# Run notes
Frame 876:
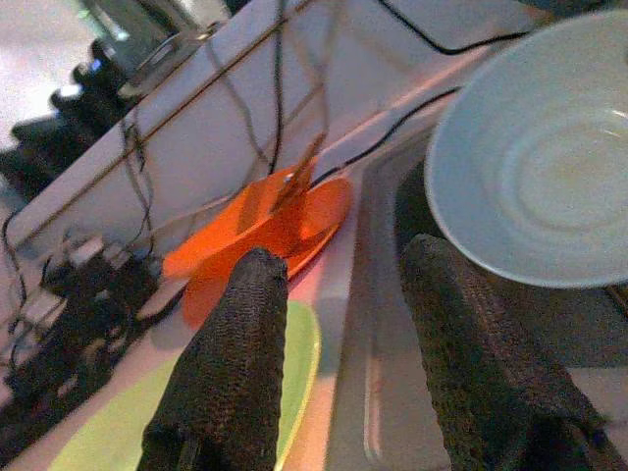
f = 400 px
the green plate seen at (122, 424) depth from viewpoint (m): 0.31
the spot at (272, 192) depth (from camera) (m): 0.48
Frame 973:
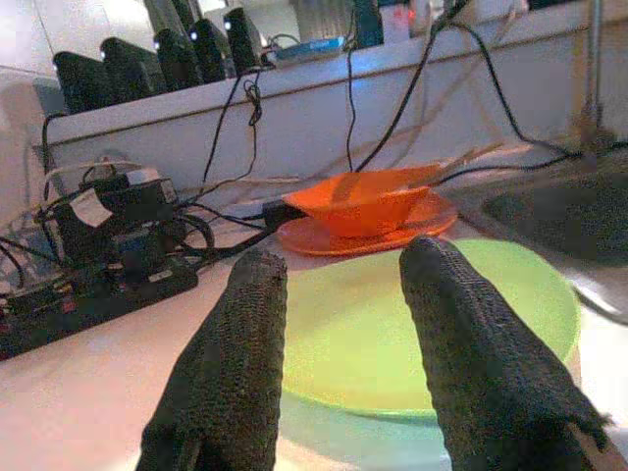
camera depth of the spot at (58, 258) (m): 0.58
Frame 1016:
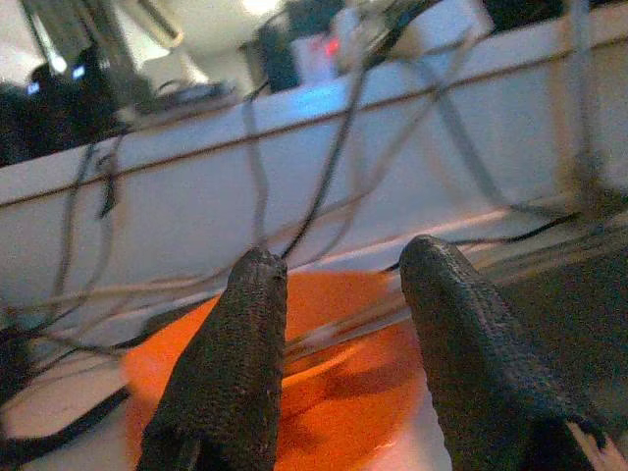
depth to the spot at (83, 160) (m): 0.42
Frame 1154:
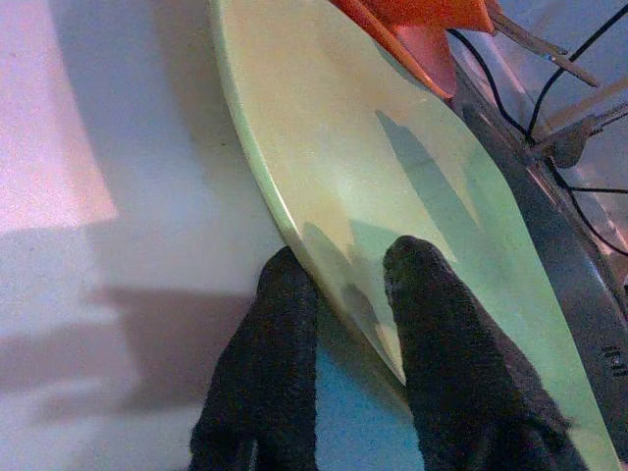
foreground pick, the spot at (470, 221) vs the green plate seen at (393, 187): green plate seen at (393, 187)
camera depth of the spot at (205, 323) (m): 0.09
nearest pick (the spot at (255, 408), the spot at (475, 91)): spot at (255, 408)
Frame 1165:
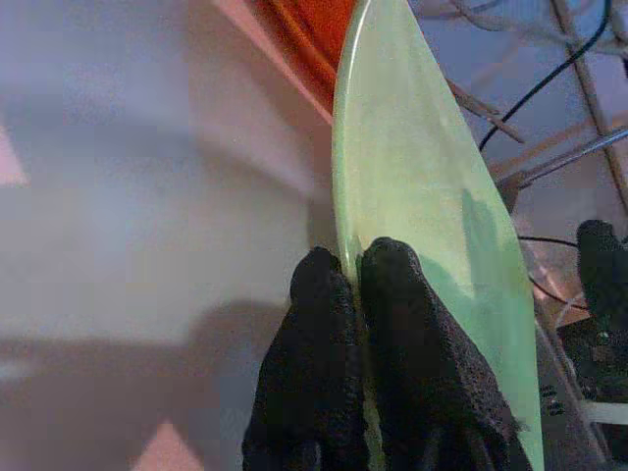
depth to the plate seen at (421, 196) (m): 0.17
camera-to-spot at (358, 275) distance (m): 0.09
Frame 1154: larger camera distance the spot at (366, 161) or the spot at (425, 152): spot at (425, 152)
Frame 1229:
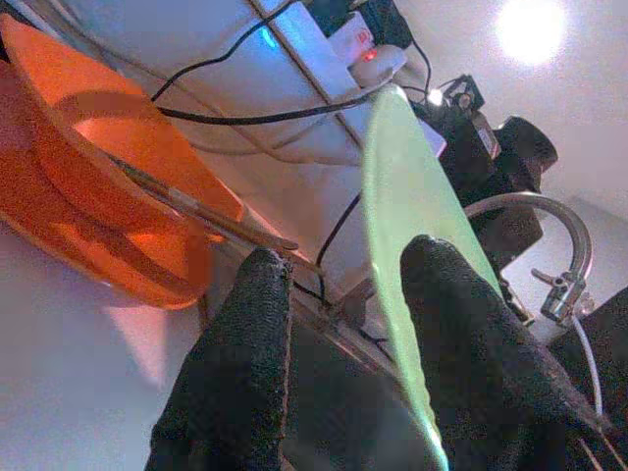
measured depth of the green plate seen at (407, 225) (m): 0.19
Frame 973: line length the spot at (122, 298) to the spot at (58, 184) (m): 0.36
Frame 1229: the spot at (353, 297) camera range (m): 0.55
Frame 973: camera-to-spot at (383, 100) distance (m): 0.62
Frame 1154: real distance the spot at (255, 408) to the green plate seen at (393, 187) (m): 0.13
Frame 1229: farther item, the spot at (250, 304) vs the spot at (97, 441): spot at (97, 441)
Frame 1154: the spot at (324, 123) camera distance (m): 0.15
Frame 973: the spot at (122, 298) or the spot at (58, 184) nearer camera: spot at (122, 298)
